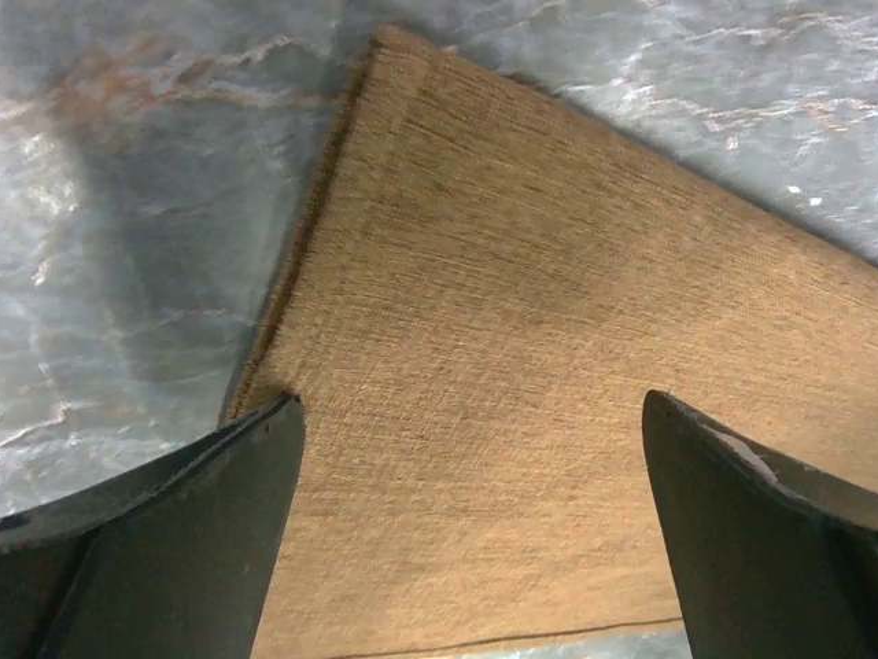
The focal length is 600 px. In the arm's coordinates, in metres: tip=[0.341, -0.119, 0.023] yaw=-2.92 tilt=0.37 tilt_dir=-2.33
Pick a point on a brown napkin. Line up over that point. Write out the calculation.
Brown napkin: at (528, 278)
Spot straight below the gripper: (452, 370)
Error right in the picture ~ 0.020 m
Error up in the picture ~ 0.025 m
Picture right, in the arm's axes = (cos(yaw), sin(yaw)) = (cos(-2.92), sin(-2.92)) = (-0.976, -0.220)
Picture up, in the arm's axes = (-sin(yaw), cos(yaw)) = (0.220, -0.976)
Move = error right * picture right + error up * picture up = 0.020 * (-0.976, -0.220) + 0.025 * (0.220, -0.976) = (-0.014, -0.029) m
New position = tip + move = (0.341, -0.119) + (-0.014, -0.029) = (0.327, -0.148) m
Length of the move = sqrt((-0.014)**2 + (-0.029)**2) = 0.032 m
Already lined up (within 0.02 m)? 0.032 >= 0.02, so no
